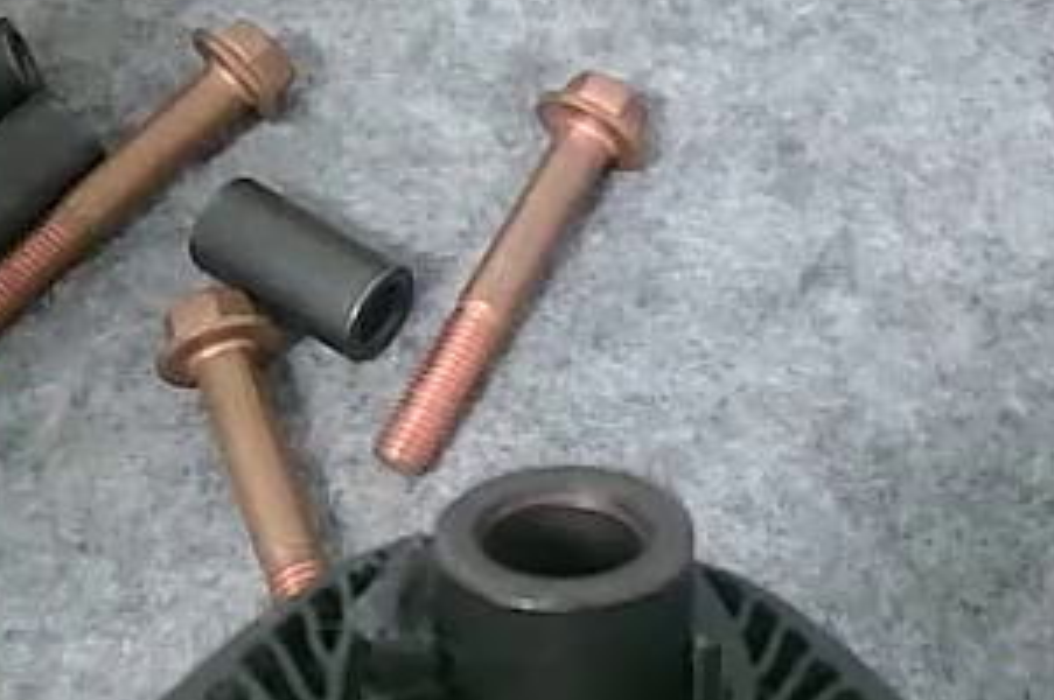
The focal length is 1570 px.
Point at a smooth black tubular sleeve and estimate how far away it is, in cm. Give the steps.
Pixel: (253, 239)
Opposite edges: (203, 209), (397, 327)
Span in pixels = √((397 - 203)² + (327 - 209)²) = 227 px
Physical span ≈ 3.7 cm
Depth = focal length × physical span / span in pixels = 1570 × 3.7 / 227 = 25.6 cm
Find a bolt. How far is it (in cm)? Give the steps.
Pixel: (597, 117)
Opposite edges: (433, 463), (616, 81)
Span in pixels = √((616 - 433)² + (463 - 81)²) = 424 px
Physical span ≈ 7.2 cm
Depth = focal length × physical span / span in pixels = 1570 × 7.2 / 424 = 26.7 cm
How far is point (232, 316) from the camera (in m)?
0.256
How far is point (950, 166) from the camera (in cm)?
27.8
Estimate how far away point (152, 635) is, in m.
0.249
